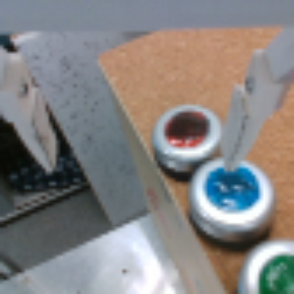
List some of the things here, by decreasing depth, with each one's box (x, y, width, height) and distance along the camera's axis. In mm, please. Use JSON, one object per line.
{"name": "blue silver round button", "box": [150, 105, 70, 70], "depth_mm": 331}
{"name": "blue silver round button", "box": [189, 158, 87, 84], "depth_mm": 281}
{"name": "green silver round button", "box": [238, 242, 56, 52], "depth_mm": 251}

